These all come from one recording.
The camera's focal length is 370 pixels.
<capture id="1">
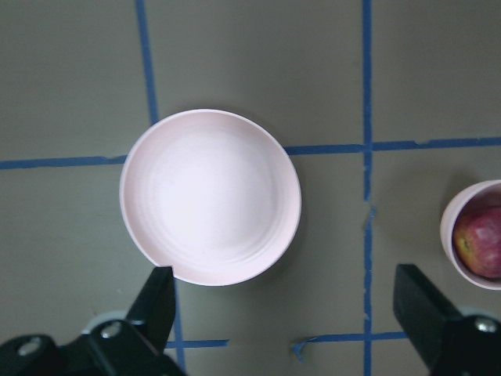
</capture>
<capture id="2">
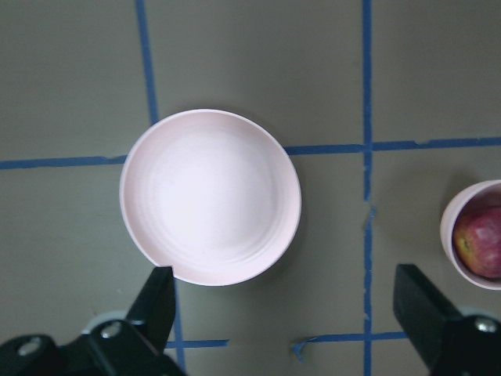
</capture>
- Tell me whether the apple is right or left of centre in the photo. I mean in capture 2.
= right
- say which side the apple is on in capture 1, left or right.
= right
